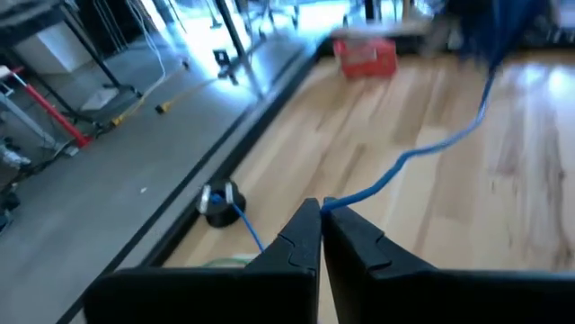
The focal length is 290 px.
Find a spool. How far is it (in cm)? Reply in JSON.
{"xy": [218, 211], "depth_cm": 41.1}
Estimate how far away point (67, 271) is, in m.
1.588
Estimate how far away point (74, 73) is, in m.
3.901
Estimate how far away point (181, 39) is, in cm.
410.5
